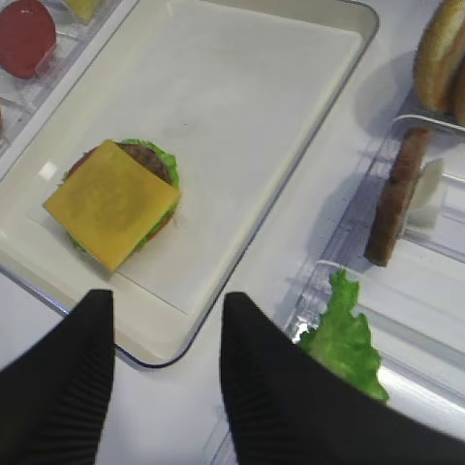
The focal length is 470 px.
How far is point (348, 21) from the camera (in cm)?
44.4
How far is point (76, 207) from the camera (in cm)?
38.9
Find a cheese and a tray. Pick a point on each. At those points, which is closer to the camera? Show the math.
Cheese: pixel (111, 201), depth ≈ 38.4 cm
Tray: pixel (194, 91), depth ≈ 47.2 cm
Comparison: 38.4 < 47.2
Closer: cheese
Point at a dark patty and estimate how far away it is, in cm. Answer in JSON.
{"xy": [142, 154], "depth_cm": 40.3}
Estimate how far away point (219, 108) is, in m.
0.453
